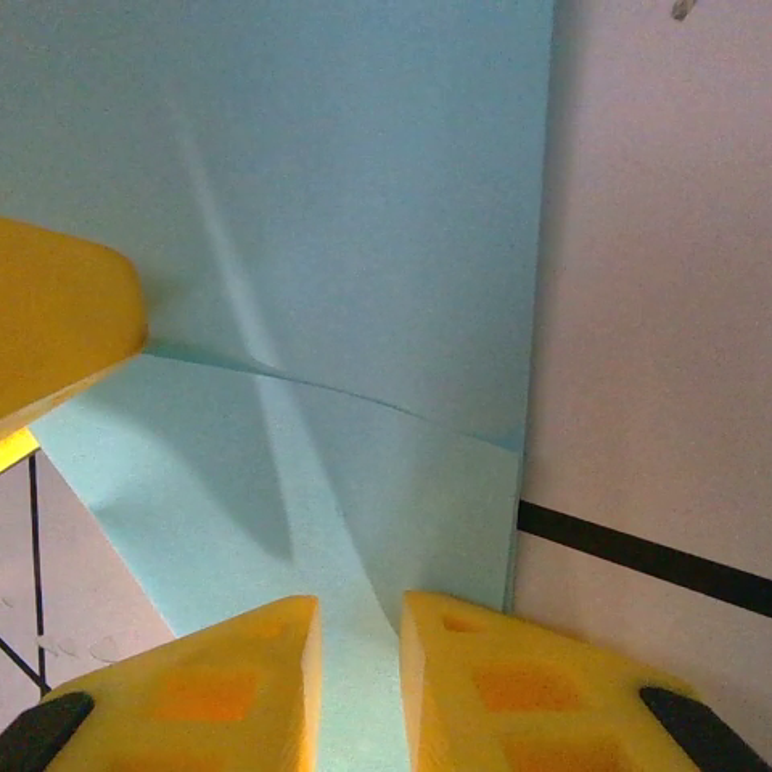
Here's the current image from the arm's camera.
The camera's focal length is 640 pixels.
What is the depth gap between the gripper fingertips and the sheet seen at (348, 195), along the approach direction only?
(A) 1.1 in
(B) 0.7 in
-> A
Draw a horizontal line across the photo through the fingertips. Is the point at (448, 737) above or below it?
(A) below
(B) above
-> A
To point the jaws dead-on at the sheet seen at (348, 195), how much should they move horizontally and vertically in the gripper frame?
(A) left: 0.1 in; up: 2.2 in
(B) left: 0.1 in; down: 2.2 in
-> A
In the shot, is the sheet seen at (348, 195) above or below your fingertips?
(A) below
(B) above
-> B
